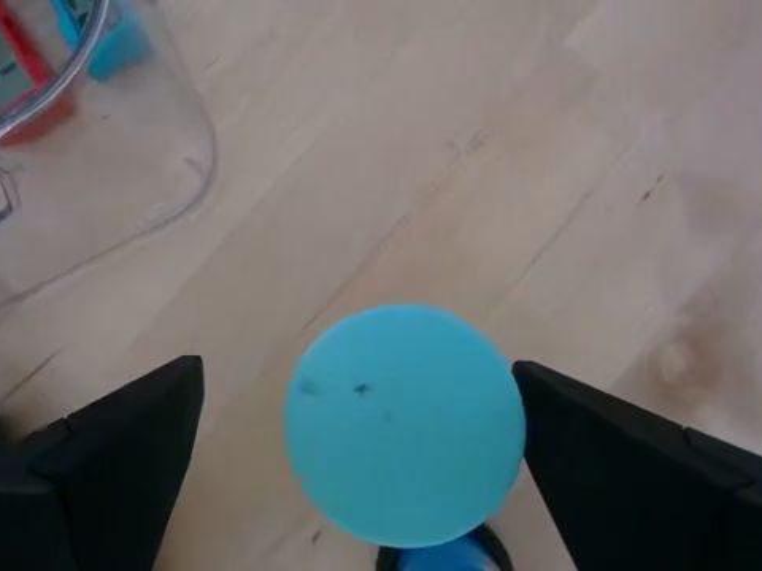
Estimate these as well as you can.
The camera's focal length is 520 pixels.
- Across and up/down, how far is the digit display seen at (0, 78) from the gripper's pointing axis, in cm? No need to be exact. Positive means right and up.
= (-13, 7)
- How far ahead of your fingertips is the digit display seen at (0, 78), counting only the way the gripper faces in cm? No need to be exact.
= 13
